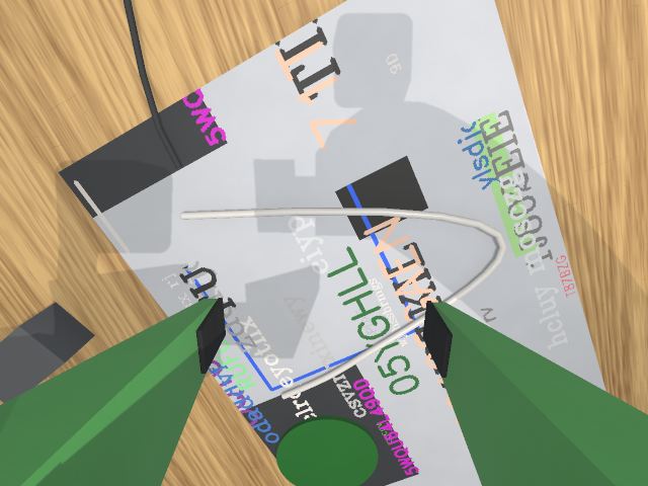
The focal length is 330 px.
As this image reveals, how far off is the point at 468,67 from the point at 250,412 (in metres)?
0.305

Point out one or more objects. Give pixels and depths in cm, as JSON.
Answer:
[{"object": "block", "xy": [38, 349], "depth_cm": 22.9}, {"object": "coaster", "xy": [327, 453], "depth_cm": 29.6}]

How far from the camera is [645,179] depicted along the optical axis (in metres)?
0.222

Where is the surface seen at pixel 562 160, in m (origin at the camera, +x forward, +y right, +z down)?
(0.218, 0.157, -0.054)

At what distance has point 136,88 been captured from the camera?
204 millimetres

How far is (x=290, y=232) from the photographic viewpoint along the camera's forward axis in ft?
0.762

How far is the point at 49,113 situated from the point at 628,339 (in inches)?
17.63

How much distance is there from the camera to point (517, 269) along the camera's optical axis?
0.792 ft

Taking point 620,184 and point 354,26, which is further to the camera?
point 620,184

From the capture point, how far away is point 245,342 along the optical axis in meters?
0.263

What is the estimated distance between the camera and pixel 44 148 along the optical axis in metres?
0.216

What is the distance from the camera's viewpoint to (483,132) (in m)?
0.210

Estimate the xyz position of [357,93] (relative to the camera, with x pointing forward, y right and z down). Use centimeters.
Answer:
(20.3, 2.1, -9.1)

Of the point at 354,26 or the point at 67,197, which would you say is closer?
the point at 354,26

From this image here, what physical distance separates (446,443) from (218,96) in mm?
335

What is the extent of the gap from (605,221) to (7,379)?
438 mm

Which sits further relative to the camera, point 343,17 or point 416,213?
point 416,213

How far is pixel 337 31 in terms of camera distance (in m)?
0.192
